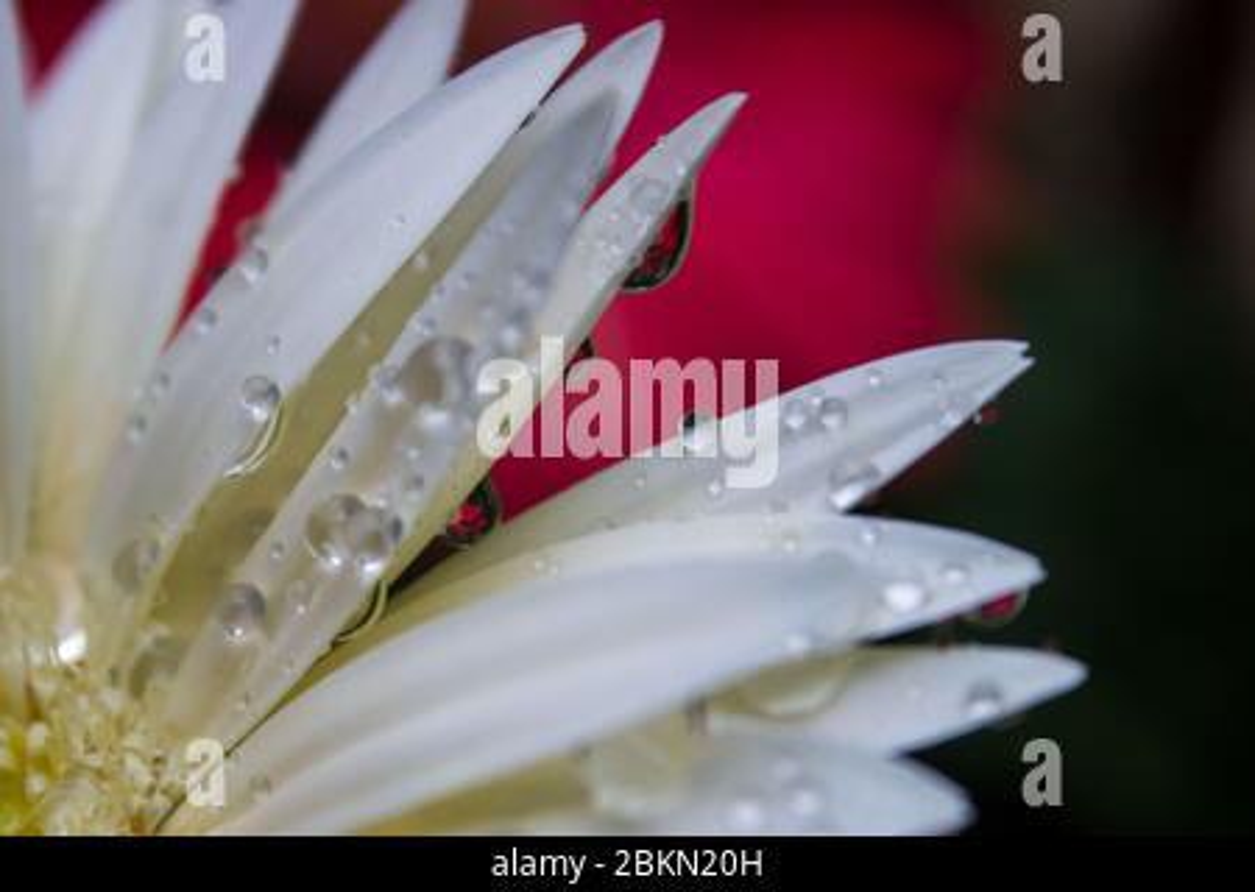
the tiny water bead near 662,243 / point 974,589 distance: 0.9in
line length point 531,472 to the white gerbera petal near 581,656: 1.2in
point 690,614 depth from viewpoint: 4.1in
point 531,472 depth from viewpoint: 5.4in
